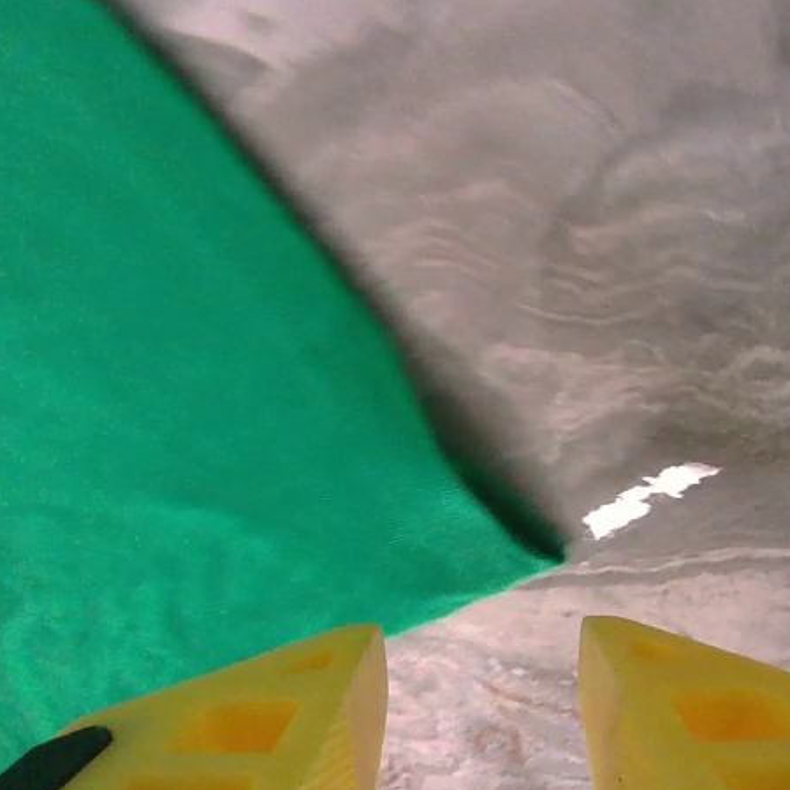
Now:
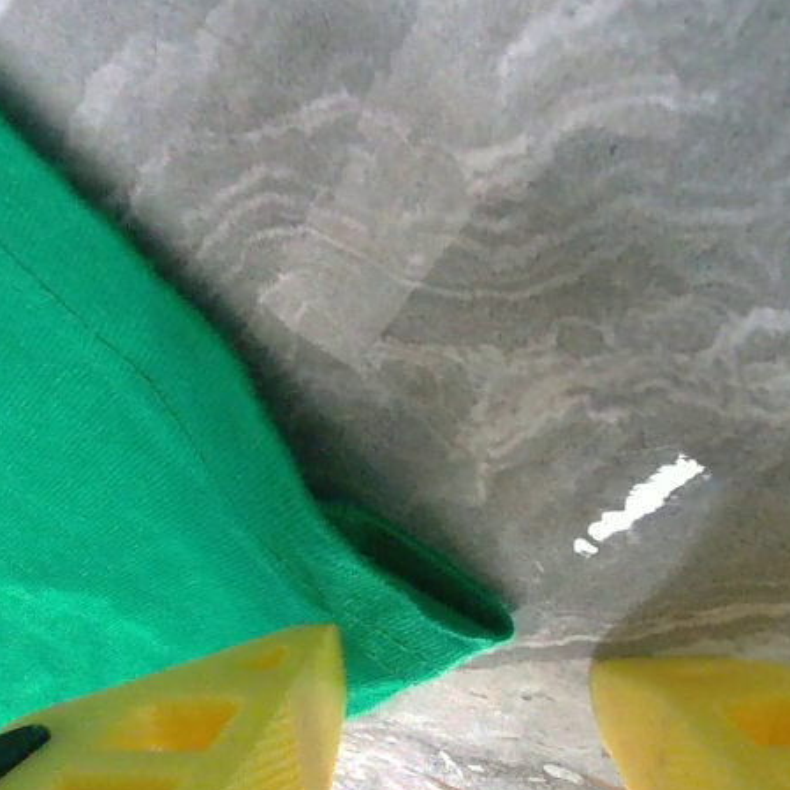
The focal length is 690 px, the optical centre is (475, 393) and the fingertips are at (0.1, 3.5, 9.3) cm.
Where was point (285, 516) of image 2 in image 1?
[404, 462]
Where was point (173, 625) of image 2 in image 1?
[292, 543]
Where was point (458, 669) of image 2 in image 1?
[518, 587]
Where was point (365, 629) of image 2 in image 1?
[452, 552]
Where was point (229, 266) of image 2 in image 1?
[392, 281]
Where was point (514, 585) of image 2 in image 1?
[570, 525]
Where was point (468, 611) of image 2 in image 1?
[533, 543]
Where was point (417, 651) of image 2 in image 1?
[490, 571]
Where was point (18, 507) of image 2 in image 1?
[183, 442]
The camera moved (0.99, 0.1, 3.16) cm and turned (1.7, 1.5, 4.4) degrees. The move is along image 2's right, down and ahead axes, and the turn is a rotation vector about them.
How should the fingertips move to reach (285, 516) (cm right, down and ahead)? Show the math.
Same point in image 1: (404, 462)
Lens distortion: small
Corrected for the turn = (404, 462) rotated by (-1.7, -1.5, -4.4) degrees = (392, 489)
Shift in x = 392 - 285 = 107 px
Pixels from centre = 392 - 475 = -83 px
Depth = (focal length * move right - pixels from centre * move ahead) / shift = (690 * 0.99 - (-83) * 3.16) / 107 = (683.1 - (-262.28)) / 107 = 945.38 / 107 = 8.8 cm
Right of the camera = (x - centre x) * depth / focal length = (285 - 475) * 8.8 / 690 = -2.4 cm
Down from the camera = (y - centre y) * depth / focal length = (516 - 393) * 8.8 / 690 = 1.6 cm
Offset = (right, down, depth) - fingertips = (-2.4, 1.6, 8.8) - (0.1, 3.5, 9.3) = (-2.5, -1.9, -0.5) cm
Between the fingers? no
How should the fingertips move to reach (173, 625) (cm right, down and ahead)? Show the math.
Same point in image 1: (292, 543)
Lens distortion: small
Corrected for the turn = (292, 543) rotated by (-1.7, -1.5, -4.4) degrees = (284, 580)
Shift in x = 284 - 173 = 111 px
Pixels from centre = 284 - 475 = -191 px
Depth = (focal length * move right - pixels from centre * move ahead) / shift = (690 * 0.99 - (-191) * 3.16) / 111 = (683.1 - (-603.56)) / 111 = 1286.66 / 111 = 11.6 cm
Right of the camera = (x - centre x) * depth / focal length = (173 - 475) * 11.6 / 690 = -5.1 cm
Down from the camera = (y - centre y) * depth / focal length = (625 - 393) * 11.6 / 690 = 3.9 cm
Offset = (right, down, depth) - fingertips = (-5.1, 3.9, 11.6) - (0.1, 3.5, 9.3) = (-5.2, 0.4, 2.3) cm
Between the fingers? no
